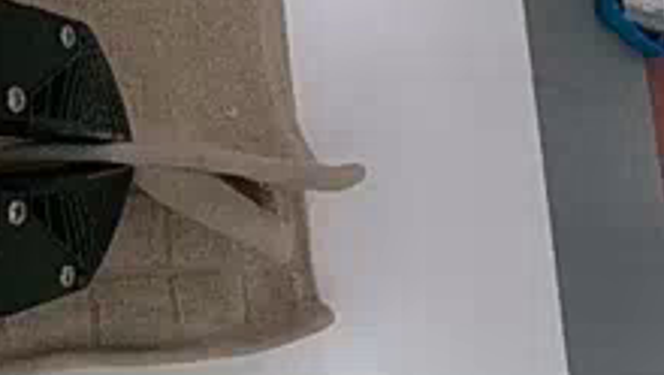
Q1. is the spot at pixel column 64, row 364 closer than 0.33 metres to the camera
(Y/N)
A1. Y

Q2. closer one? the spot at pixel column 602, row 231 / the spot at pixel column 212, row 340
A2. The spot at pixel column 212, row 340 is nearer the lens.

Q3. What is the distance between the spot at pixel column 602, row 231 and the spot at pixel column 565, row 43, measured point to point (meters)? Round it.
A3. About 0.5 metres.

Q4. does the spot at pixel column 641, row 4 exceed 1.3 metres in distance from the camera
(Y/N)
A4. Y

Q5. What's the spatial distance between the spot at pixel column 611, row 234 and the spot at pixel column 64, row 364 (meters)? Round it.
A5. Approximately 1.7 metres.

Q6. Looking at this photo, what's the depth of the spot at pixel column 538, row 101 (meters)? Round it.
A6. It's roughly 1.7 metres from the lens.

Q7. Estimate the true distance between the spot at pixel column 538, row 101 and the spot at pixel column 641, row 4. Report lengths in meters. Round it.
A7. They're about 0.5 metres apart.

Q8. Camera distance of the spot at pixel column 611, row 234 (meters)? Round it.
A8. 1.7 metres from the camera.

